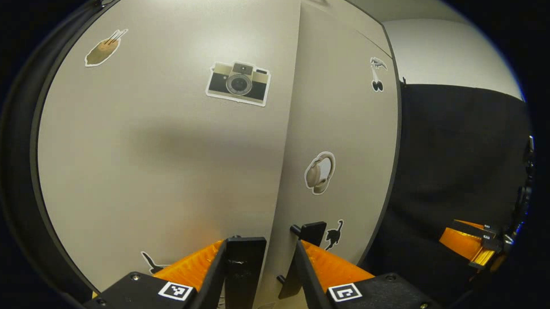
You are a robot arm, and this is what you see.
(1) In this image, is pixel 394,228 over 0.3 m away from the camera? Return a boolean.
Solution: true
(2) What's the as-the-crow-flies distance from pixel 395,225 to pixel 370,258? Reply in plain English.
Solution: Close to 0.258 m.
(3) Work out how far pixel 383,264 is from pixel 420,180. Reply in plain English.
Solution: I get 0.555 m.
(4) Compute the depth of pixel 370,258 in camera coordinates. Reply in plain English.
Solution: 0.737 m, roughly.
(5) distance from pixel 376,266 to pixel 394,228? Reply in plain English.
Solution: Roughly 0.269 m in a straight line.
(6) Tell me by how much pixel 420,180 is farther from the camera than pixel 383,264. Reply in plain English.
Solution: Around 0.104 m deeper.
(7) How far is pixel 376,266 from me, looking through this camera? Reply in plain English.
Solution: Pixel 376,266 sits about 0.684 m away.
